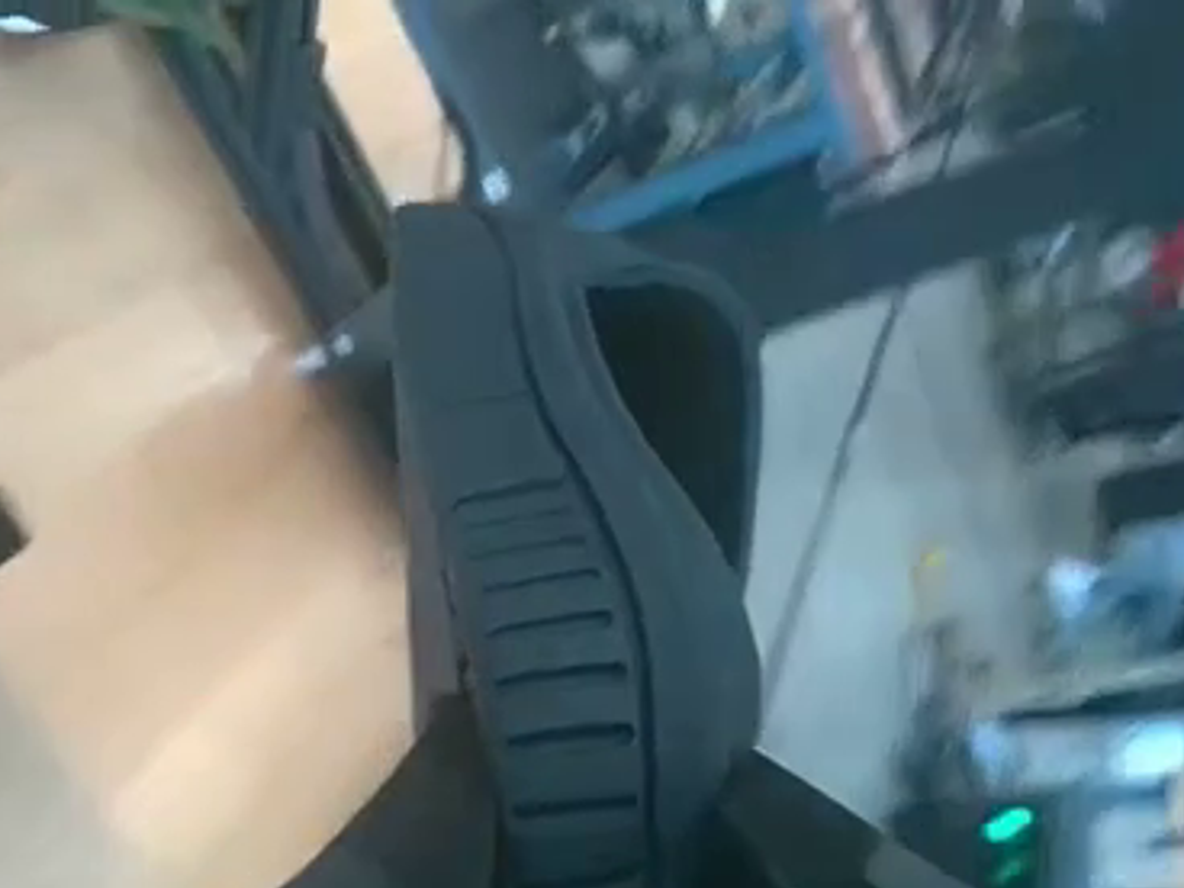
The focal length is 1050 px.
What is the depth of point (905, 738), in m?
3.129
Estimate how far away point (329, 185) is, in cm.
49.1
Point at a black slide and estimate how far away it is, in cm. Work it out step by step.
Position in the image: (580, 561)
Edge pixels: (464, 684), (756, 669)
Apparent size = √((756 - 464)² + (684 - 669)²) = 292 px
True size ≈ 2.6 cm
Distance = focal length · true size / apparent size = 1050 · 2.6 / 292 = 9.3 cm
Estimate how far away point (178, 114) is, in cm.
45.1
